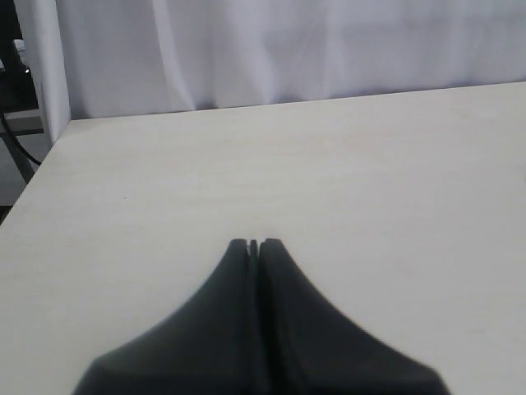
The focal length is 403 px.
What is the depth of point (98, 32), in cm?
59.7
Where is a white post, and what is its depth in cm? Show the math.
Location: (37, 65)
Edge pixels: (33, 73), (64, 66)
Span in pixels = sqrt((64 - 33)**2 + (73 - 66)**2) = 32 px
Real span ~ 5.2 cm
Distance from the camera = focal length * real span / span in pixels = 403 * 5.2 / 32 = 65.5 cm
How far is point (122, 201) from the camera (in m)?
0.47
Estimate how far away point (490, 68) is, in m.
0.70
